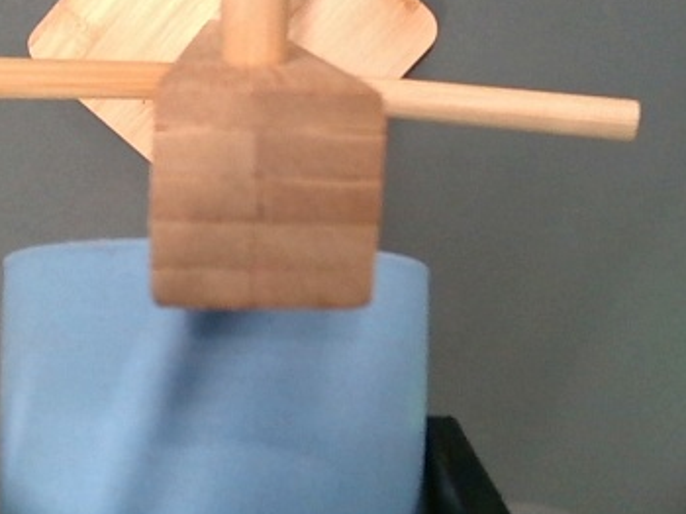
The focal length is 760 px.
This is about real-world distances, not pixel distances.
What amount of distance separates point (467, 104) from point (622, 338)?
1.136 feet

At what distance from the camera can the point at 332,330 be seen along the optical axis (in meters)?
0.118

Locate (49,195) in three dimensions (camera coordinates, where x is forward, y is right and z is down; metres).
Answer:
(0.411, -0.166, -0.034)

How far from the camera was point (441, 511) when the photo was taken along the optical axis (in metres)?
0.138

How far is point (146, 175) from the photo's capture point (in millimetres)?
417

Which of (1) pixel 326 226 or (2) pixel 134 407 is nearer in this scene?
(1) pixel 326 226

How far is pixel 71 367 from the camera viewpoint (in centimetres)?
11.7

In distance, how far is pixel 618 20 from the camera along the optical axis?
0.433 m

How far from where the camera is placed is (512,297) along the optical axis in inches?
18.77

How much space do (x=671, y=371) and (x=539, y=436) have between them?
0.295 feet

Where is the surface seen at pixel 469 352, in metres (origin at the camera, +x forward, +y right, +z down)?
(0.484, 0.075, 0.056)

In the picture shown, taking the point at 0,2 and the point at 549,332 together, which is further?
the point at 549,332

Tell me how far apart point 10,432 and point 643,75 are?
413mm

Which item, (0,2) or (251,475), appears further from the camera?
(0,2)

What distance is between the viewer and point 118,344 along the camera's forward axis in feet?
0.373

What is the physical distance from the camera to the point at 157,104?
0.258ft

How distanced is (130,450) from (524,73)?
0.371 m
